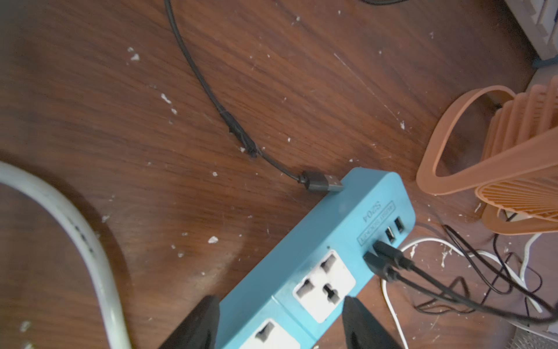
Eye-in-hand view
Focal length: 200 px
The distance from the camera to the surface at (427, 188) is 16.7 centimetres.
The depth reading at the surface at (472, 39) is 19.0 centimetres.
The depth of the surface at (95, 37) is 8.8 centimetres.
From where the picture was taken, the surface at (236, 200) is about 12.5 centimetres away.
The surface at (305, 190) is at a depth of 14.7 centimetres.
